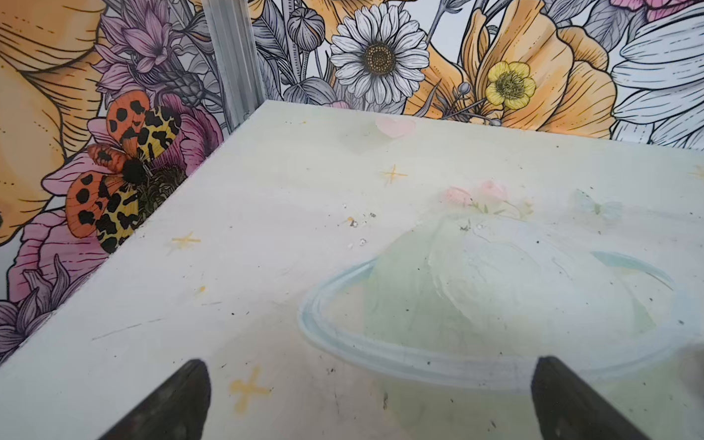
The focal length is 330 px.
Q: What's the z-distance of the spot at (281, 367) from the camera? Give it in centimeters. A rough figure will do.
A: 21 centimeters
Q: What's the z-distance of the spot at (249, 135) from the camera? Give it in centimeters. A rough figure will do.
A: 40 centimeters
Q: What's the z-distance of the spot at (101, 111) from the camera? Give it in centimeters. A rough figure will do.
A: 30 centimeters
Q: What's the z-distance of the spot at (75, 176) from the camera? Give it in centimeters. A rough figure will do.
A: 29 centimeters
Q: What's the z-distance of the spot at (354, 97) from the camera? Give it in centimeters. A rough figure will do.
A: 46 centimeters
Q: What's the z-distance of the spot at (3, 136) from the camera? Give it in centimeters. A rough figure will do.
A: 24 centimeters
